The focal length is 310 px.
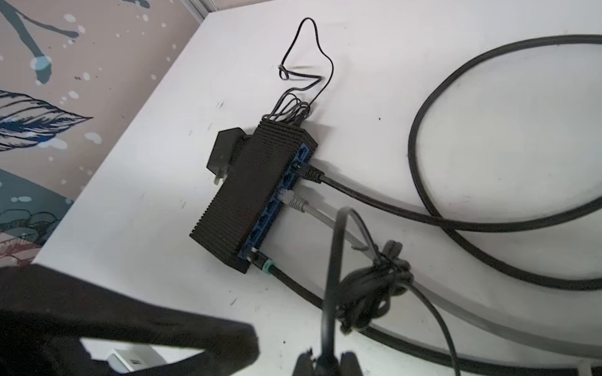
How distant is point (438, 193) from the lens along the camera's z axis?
0.24 m

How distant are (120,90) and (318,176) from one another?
1.785 feet

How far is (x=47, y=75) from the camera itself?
1.872ft

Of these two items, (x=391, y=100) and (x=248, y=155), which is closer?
(x=391, y=100)

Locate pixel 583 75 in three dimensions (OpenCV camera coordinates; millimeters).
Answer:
(215, -80, 222)

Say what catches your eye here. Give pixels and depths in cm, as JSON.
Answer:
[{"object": "black switch", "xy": [254, 193], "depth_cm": 30.8}]

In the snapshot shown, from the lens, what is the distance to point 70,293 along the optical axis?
107 mm

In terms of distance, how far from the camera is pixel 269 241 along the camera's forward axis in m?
0.31

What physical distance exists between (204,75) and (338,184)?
382mm

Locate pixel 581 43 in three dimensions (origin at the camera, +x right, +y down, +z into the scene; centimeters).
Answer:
(22.4, -10.8, 23.2)

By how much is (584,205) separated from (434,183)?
95 millimetres

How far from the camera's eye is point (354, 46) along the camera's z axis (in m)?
0.38

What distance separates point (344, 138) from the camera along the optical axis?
31.8 centimetres

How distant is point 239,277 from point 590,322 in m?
0.26

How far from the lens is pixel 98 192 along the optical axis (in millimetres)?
544

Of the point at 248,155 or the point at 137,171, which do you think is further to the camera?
the point at 137,171

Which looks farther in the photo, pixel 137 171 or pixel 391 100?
pixel 137 171

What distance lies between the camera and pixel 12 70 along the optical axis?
54.0 cm
